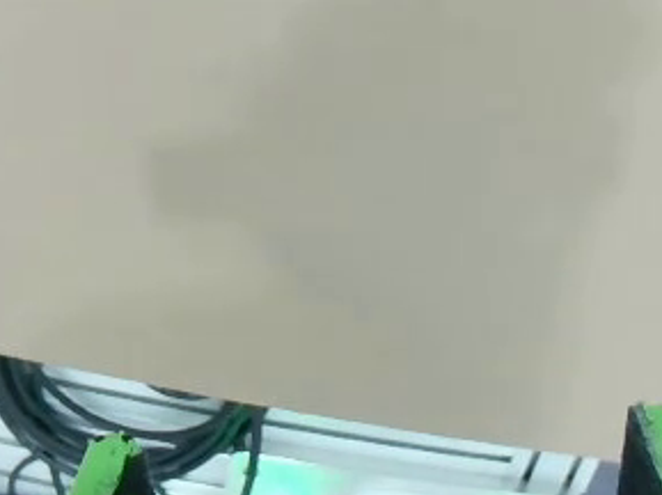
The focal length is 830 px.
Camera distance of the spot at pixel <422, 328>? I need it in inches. 12.1 inches
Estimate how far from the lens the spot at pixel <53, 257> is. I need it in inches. 11.7 inches
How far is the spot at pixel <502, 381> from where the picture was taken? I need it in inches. 12.5 inches
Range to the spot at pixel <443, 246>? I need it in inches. 11.5 inches
